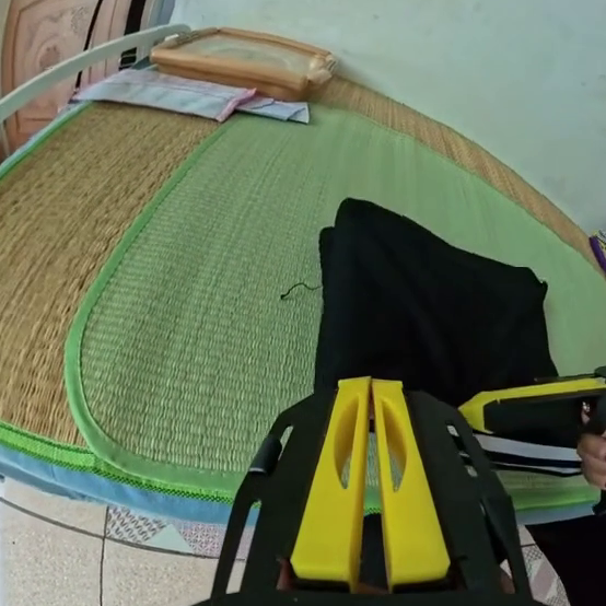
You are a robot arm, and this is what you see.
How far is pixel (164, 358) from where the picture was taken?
It's roughly 8.9 inches from the lens.
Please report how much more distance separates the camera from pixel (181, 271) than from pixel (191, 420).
Approximately 2.9 inches.
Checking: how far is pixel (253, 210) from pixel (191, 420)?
They're about 9.1 inches apart.
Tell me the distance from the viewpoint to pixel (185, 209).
About 12.8 inches.
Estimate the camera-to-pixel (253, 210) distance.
Estimated at 13.6 inches.
